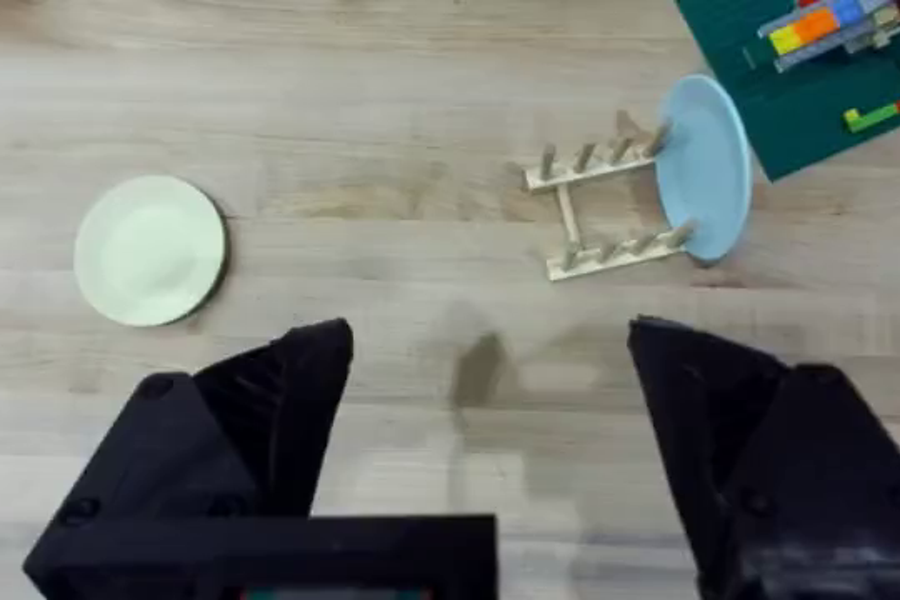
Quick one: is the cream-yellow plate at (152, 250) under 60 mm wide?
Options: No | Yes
No
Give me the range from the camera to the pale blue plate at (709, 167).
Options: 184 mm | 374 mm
374 mm
